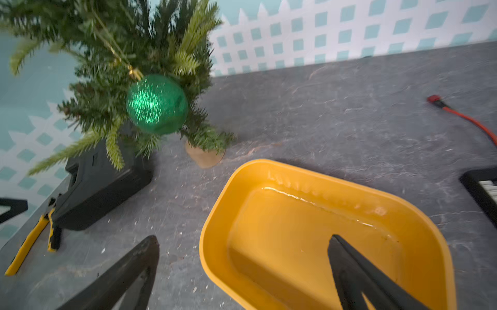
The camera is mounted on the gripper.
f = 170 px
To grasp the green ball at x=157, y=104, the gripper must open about 5.9 centimeters.
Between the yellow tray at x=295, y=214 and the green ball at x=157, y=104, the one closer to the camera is the green ball.
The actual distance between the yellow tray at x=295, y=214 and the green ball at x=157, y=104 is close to 23.9 centimeters.
